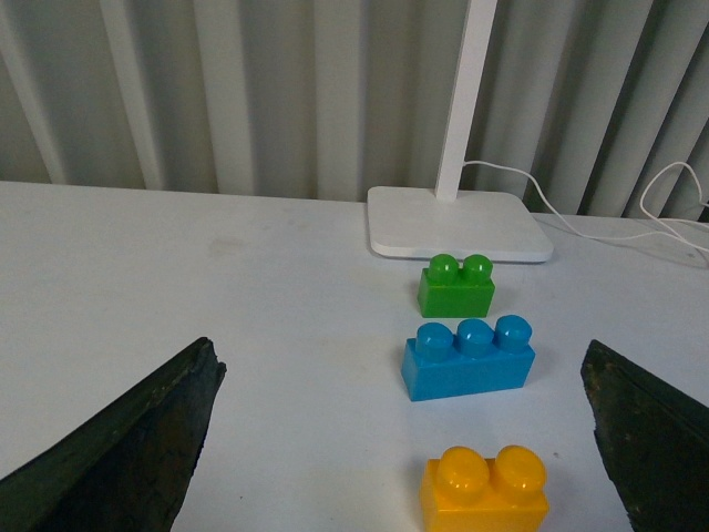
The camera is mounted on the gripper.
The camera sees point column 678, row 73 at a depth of 53.9 centimeters.
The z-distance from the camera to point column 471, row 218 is 57.2 centimeters.
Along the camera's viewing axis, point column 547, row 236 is 58.5 centimeters out.
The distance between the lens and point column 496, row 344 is 33.8 centimeters.
